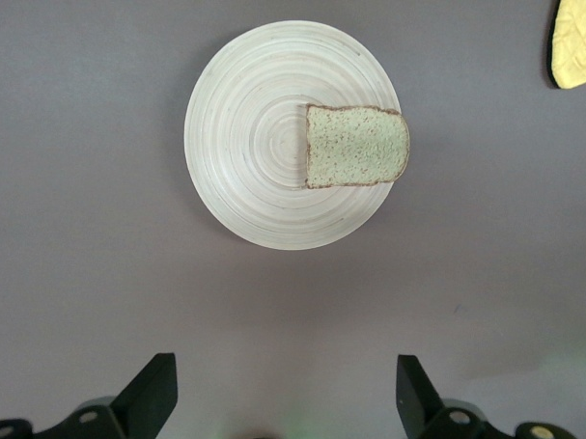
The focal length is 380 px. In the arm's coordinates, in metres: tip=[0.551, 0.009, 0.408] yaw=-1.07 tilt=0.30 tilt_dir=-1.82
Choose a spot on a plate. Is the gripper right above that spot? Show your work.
Plate: at (245, 129)
Spot straight below the gripper: (241, 204)
Gap right in the picture ≈ 0.013 m
Gap up in the picture ≈ 0.100 m
Picture right, in the arm's axes = (cos(yaw), sin(yaw)) = (cos(-1.07), sin(-1.07)) = (0.480, -0.877)
Picture up, in the arm's axes = (-sin(yaw), cos(yaw)) = (0.877, 0.480)
Move = gap right * picture right + gap up * picture up = 0.013 * (0.480, -0.877) + 0.100 * (0.877, 0.480) = (0.094, 0.037) m
Goal = tip + move = (0.551, 0.009) + (0.094, 0.037) = (0.645, 0.046) m
Length of the move = sqrt(0.094^2 + 0.037^2) = 0.101 m
Lined up (within 0.02 m)? 0.101 >= 0.02, so no
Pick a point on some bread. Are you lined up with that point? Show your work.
Bread: at (357, 144)
Spot straight below the gripper: (241, 204)
Gap right in the picture ≈ 0.164 m
Gap up in the picture ≈ 0.078 m
Picture right, in the arm's axes = (cos(yaw), sin(yaw)) = (cos(-1.07), sin(-1.07)) = (0.480, -0.877)
Picture up, in the arm's axes = (-sin(yaw), cos(yaw)) = (0.877, 0.480)
Move = gap right * picture right + gap up * picture up = 0.164 * (0.480, -0.877) + 0.078 * (0.877, 0.480) = (0.147, -0.106) m
Goal = tip + move = (0.551, 0.009) + (0.147, -0.106) = (0.698, -0.097) m
Length of the move = sqrt(0.147^2 + (-0.106)^2) = 0.181 m
Lined up (within 0.02 m)? 0.181 >= 0.02, so no
